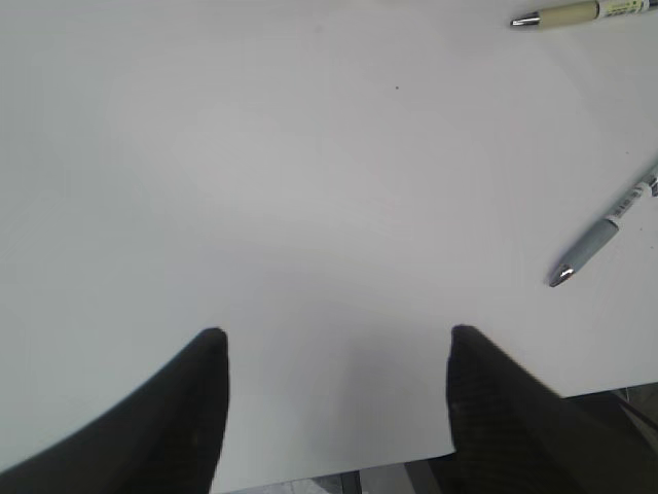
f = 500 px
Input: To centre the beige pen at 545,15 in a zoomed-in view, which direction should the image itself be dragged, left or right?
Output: left
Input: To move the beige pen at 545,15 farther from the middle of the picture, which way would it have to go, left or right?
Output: right
